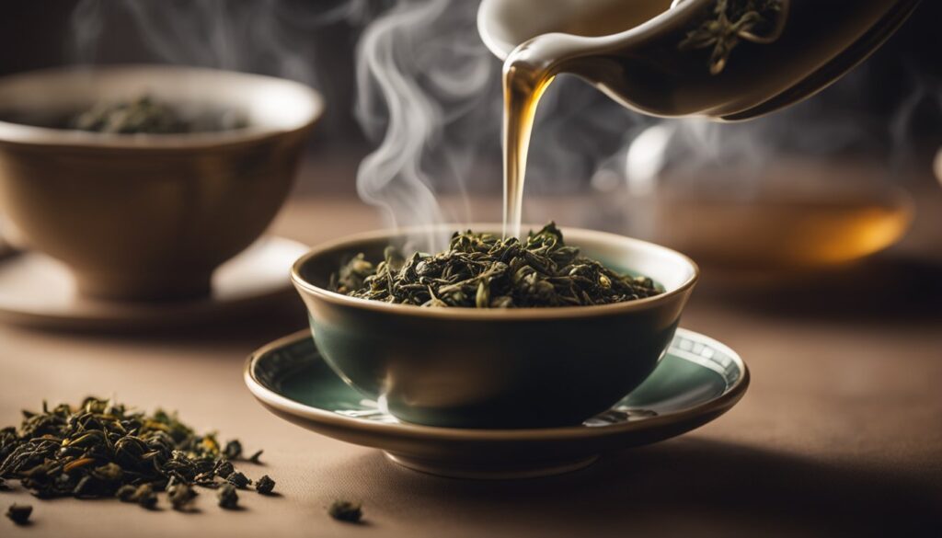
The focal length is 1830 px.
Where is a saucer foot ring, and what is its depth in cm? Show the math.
Pixel: (488, 467)
Opposite edges: (384, 452), (594, 462)
Apparent size = sqrt((594 - 384)**2 + (462 - 452)**2) = 210 px
True size ~ 4.9 cm
Distance from the camera = focal length * true size / apparent size = 1830 * 4.9 / 210 = 42.7 cm
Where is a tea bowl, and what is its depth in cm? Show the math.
Pixel: (495, 340)
Opposite edges: (316, 343), (672, 335)
Apparent size = sqrt((672 - 316)**2 + (343 - 335)**2) = 356 px
True size ~ 8.0 cm
Distance from the camera = focal length * true size / apparent size = 1830 * 8.0 / 356 = 41.1 cm
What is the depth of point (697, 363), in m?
0.463
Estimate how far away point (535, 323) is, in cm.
40.1
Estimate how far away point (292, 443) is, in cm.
46.2
